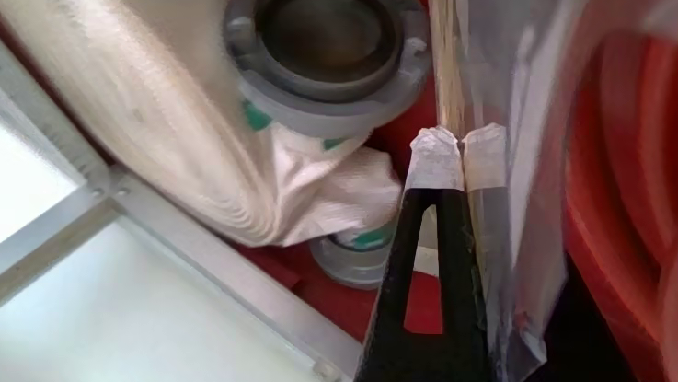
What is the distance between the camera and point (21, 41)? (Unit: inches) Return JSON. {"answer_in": 17.0}
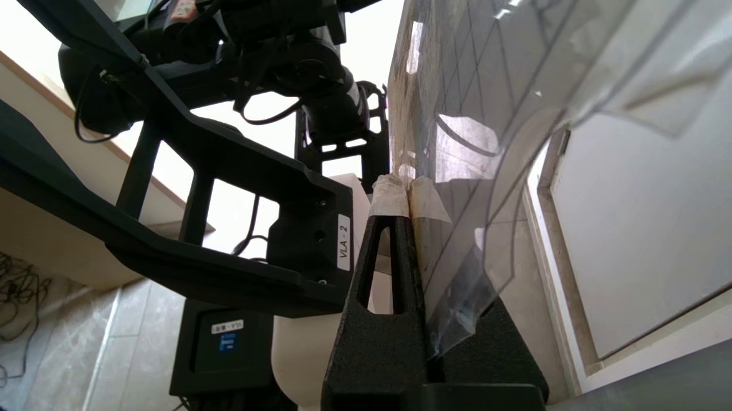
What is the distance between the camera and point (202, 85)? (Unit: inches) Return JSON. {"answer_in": 19.6}
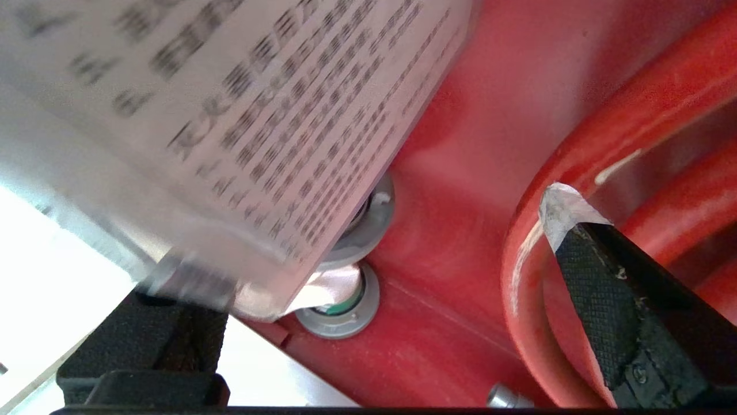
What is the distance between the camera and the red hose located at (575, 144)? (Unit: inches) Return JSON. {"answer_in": 4.7}
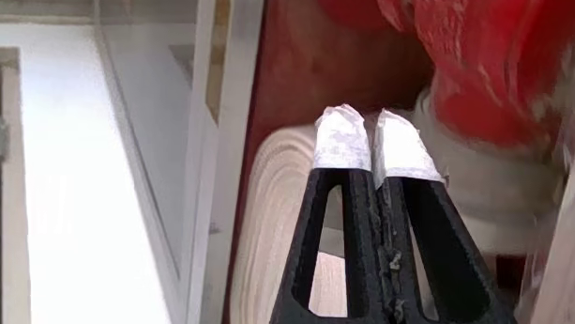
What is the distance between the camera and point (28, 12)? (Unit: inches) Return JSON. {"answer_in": 59.1}
